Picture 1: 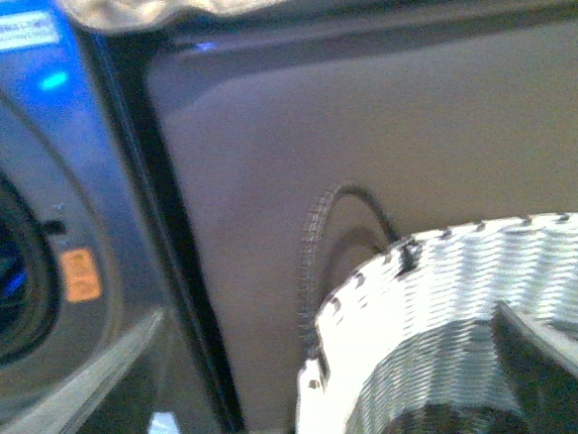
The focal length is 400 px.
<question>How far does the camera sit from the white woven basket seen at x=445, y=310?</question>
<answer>about 38.7 cm</answer>
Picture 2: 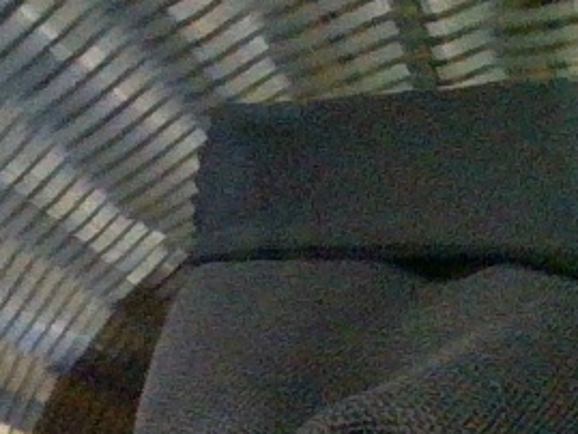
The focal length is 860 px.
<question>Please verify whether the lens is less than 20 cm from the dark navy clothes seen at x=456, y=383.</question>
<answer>yes</answer>
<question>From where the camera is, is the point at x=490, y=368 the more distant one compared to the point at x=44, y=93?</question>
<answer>no</answer>
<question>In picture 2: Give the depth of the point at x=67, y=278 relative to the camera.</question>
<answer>about 27.7 cm</answer>
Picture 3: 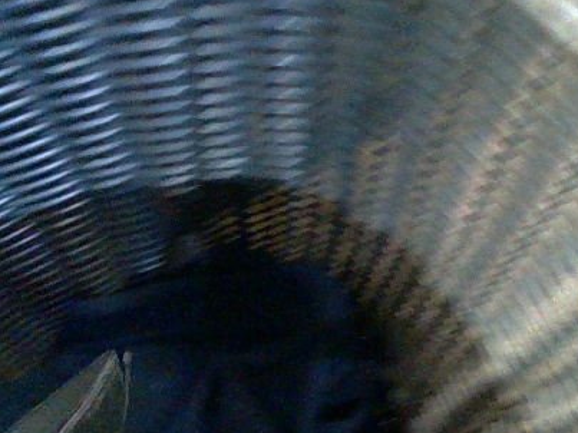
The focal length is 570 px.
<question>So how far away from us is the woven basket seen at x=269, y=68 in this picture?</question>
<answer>about 24.3 cm</answer>
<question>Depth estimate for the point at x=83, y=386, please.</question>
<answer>about 8.7 cm</answer>
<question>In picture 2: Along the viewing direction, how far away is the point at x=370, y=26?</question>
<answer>about 24.3 cm</answer>
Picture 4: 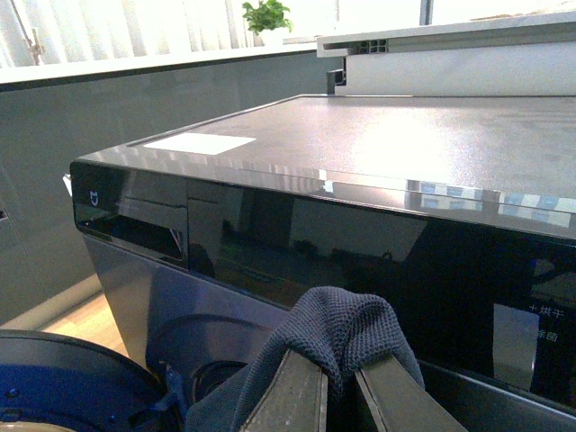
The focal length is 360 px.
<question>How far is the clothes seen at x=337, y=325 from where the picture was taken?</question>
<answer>about 8.3 cm</answer>
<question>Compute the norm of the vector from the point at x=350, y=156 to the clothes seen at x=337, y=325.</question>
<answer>about 26.3 cm</answer>
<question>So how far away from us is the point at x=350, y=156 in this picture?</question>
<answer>about 32.8 cm</answer>
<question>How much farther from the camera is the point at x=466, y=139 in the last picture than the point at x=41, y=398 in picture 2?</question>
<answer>6.2 cm</answer>
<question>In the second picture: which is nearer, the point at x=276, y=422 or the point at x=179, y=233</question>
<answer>the point at x=276, y=422</answer>
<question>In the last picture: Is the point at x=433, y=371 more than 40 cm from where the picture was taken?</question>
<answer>no</answer>
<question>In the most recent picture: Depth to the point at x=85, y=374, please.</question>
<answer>about 42.0 cm</answer>
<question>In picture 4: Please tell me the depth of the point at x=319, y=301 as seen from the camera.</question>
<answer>about 9.1 cm</answer>
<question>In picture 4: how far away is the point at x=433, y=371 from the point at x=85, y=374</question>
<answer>about 39.5 cm</answer>
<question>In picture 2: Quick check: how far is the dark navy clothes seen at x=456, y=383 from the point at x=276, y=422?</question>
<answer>about 1.8 cm</answer>
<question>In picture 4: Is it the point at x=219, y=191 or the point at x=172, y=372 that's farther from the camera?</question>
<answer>the point at x=172, y=372</answer>
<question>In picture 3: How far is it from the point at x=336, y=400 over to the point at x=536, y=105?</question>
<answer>about 20.1 cm</answer>
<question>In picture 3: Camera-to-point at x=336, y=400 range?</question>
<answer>about 32.9 cm</answer>
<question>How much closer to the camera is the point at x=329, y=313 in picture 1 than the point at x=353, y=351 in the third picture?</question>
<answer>5.8 cm</answer>
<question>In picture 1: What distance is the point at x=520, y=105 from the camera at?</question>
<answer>about 31.2 cm</answer>
